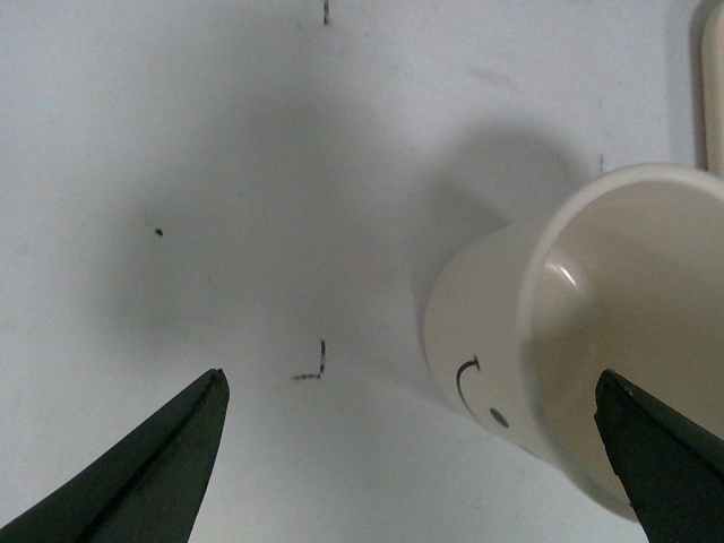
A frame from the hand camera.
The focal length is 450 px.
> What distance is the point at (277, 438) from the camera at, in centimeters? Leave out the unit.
17.5
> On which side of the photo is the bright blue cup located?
The cup is off-white, and it is on the right.
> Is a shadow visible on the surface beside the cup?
Yes
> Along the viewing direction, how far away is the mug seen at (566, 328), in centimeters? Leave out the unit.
20.5
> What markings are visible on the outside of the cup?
The outside of the cup bears a dark curved line and a dark oval spot.
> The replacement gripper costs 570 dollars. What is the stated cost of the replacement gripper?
The replacement gripper costs 570 dollars.
